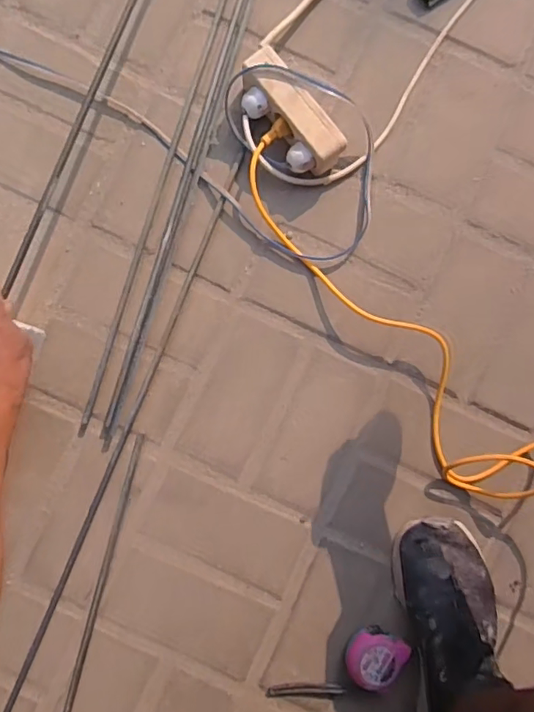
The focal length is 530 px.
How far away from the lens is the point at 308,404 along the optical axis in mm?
684

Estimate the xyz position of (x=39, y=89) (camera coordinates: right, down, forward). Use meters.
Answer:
(-0.291, -0.341, 0.678)

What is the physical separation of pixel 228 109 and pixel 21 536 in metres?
0.58

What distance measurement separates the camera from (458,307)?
68.9cm

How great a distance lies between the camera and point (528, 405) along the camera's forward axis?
27.22 inches

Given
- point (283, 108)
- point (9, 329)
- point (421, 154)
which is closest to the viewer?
point (9, 329)

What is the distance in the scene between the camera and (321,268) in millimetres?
670

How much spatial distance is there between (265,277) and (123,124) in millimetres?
266

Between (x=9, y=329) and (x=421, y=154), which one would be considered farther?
(x=421, y=154)

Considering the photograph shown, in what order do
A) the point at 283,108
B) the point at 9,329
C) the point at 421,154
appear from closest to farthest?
the point at 9,329 → the point at 283,108 → the point at 421,154

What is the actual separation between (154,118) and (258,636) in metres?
0.66

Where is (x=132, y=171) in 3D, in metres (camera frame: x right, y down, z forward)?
(-0.170, -0.234, 0.675)

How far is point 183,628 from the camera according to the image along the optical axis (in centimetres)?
65.3

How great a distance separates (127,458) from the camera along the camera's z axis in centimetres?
66.4

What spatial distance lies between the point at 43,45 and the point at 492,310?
0.67 m

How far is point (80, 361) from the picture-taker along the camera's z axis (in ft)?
2.17

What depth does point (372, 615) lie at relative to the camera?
0.67 m

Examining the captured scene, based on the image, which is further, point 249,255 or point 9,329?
point 249,255

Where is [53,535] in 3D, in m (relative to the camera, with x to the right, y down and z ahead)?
(-0.261, 0.219, 0.653)

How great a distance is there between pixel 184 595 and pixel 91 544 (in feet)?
0.43

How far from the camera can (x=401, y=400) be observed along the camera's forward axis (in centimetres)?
68.2

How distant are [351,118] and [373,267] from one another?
0.19 meters
